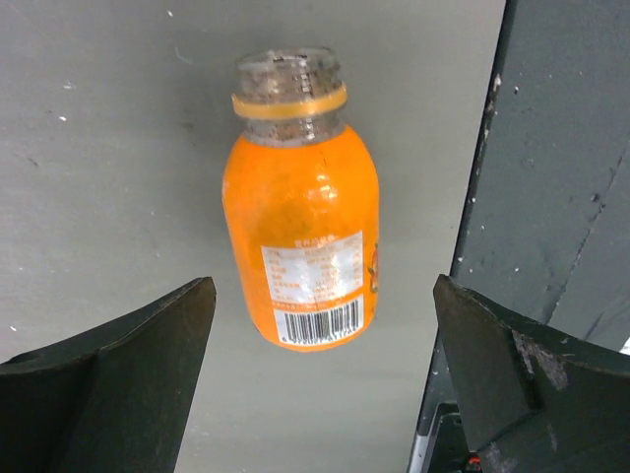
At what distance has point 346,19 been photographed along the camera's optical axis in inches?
5.92

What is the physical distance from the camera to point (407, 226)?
7.99 inches

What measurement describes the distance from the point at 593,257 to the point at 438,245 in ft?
0.270

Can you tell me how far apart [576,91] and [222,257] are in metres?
0.188

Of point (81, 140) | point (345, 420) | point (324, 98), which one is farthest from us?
point (345, 420)

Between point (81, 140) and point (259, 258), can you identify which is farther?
point (81, 140)

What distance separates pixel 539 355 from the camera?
0.076 m

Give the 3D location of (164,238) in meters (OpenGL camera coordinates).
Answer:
(-0.086, -0.001, -0.213)

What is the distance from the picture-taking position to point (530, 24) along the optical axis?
148 millimetres

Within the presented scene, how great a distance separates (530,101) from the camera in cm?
16.3

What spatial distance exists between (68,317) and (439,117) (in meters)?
0.258

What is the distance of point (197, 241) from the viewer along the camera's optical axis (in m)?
0.214

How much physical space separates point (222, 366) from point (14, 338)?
14.6 centimetres

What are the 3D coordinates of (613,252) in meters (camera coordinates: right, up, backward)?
(0.156, -0.008, -0.202)

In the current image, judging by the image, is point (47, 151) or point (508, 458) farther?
point (47, 151)

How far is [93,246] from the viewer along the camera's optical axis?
0.715 ft

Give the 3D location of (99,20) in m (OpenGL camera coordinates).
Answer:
(-0.089, 0.087, -0.153)

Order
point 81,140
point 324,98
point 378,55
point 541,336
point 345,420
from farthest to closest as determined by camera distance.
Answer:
point 345,420 > point 81,140 > point 378,55 > point 324,98 > point 541,336

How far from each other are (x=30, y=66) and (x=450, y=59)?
179 millimetres

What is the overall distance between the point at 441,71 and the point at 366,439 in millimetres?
293

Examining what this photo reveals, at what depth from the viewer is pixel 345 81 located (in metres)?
0.163

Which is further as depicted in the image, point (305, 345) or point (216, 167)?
point (216, 167)

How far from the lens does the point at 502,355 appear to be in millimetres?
89
